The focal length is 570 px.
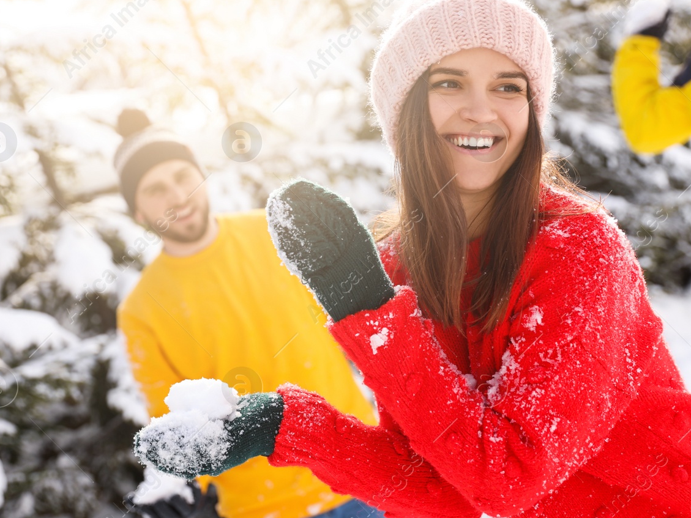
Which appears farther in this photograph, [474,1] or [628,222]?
[628,222]

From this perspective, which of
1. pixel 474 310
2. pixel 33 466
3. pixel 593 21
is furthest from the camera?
pixel 593 21

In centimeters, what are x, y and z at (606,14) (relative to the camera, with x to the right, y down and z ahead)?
(233, -218, 506)

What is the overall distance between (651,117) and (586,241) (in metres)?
2.25

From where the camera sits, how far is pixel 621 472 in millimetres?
1196

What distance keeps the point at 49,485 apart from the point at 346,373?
2.30m

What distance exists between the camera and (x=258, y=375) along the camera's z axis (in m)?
2.31

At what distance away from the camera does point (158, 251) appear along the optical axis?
347cm

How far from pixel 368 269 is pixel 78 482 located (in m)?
3.37

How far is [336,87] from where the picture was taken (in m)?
4.25

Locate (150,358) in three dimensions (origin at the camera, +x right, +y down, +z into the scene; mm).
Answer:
(-779, 398, 2317)

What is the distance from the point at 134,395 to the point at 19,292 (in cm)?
105

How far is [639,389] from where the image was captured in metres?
1.22

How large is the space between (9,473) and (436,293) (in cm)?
333

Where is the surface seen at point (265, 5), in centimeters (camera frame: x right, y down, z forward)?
(-65, -208, 474)

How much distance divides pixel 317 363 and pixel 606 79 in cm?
472

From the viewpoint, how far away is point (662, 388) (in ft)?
4.07

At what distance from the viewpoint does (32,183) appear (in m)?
3.86

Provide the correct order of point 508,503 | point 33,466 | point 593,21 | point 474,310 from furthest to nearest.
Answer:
1. point 593,21
2. point 33,466
3. point 474,310
4. point 508,503

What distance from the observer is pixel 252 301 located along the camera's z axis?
241 centimetres

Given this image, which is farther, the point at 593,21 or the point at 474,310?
the point at 593,21

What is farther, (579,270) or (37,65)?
(37,65)

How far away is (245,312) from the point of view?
2.37 metres
